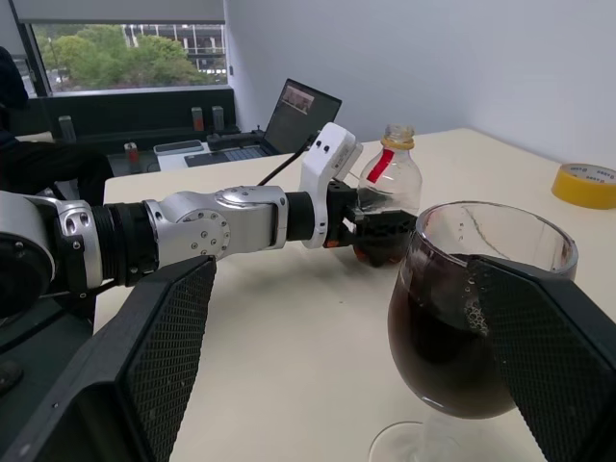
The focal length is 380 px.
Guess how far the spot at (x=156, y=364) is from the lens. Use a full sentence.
Looking through the camera, the spot at (x=156, y=364) is about 66 mm away.
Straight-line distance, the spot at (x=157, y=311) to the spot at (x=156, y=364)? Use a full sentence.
As the crow flies, the spot at (x=157, y=311) to the spot at (x=156, y=364) is 9 mm.
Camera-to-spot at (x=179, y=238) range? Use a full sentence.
The estimated depth of the spot at (x=179, y=238) from the camera is 290 mm.
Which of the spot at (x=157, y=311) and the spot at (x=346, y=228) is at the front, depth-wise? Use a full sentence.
Of the spot at (x=157, y=311) and the spot at (x=346, y=228), the shallower in depth is the spot at (x=157, y=311).
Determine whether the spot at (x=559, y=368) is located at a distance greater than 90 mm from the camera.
No
